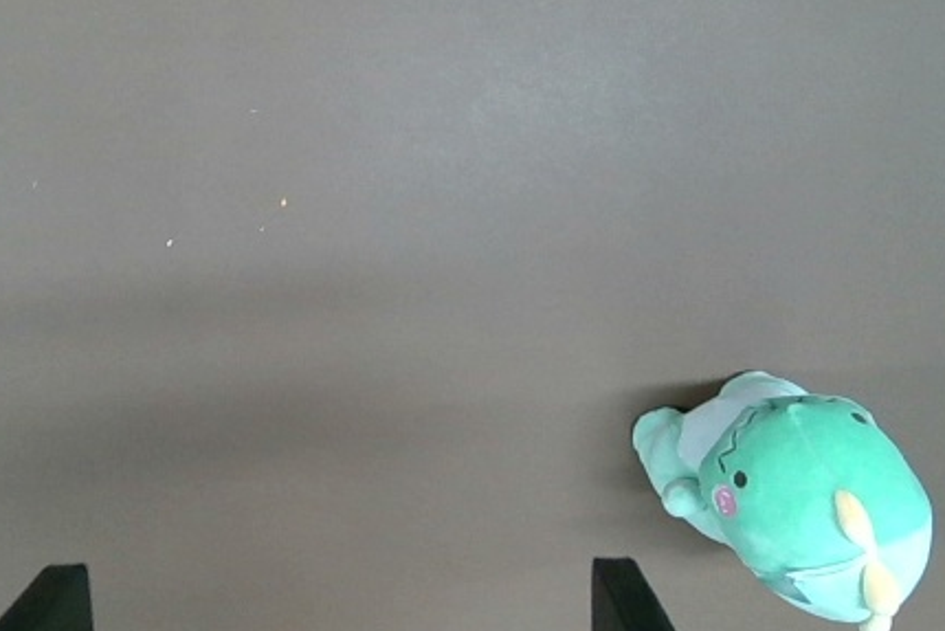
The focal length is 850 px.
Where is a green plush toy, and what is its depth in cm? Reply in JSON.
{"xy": [785, 473], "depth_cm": 41.4}
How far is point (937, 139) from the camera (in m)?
0.55
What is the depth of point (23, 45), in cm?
55.6
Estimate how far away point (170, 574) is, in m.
0.60
